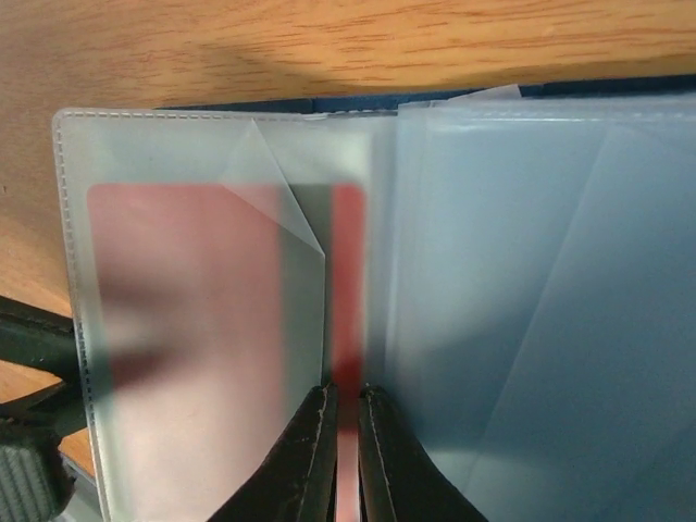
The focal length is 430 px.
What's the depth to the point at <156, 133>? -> 10.0 centimetres.
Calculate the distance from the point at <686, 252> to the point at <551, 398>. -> 3.3 centimetres.
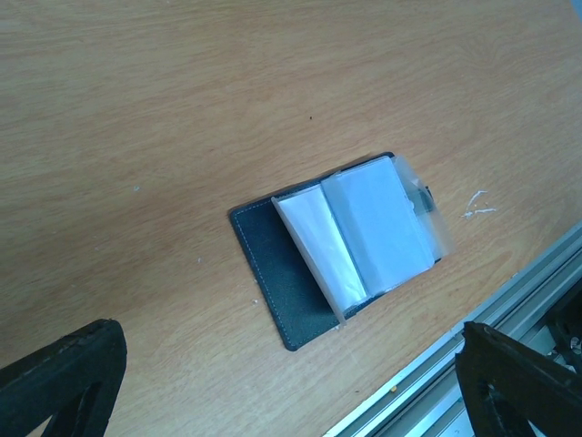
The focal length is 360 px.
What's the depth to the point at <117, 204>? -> 22.0 centimetres.
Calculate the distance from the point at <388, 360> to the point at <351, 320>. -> 4.4 centimetres.
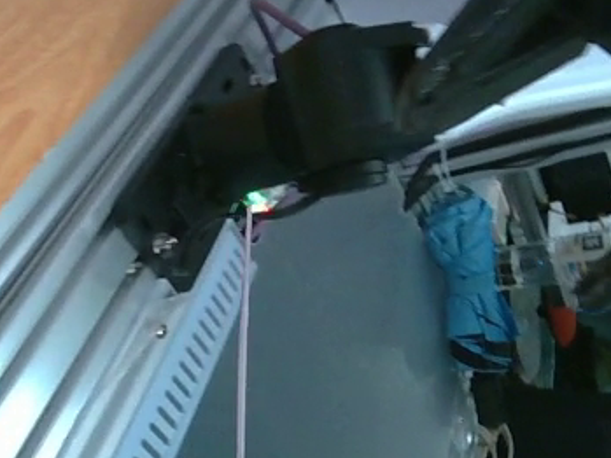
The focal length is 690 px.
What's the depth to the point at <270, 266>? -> 50.4 centimetres.
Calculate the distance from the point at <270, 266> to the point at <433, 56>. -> 39.1 centimetres.
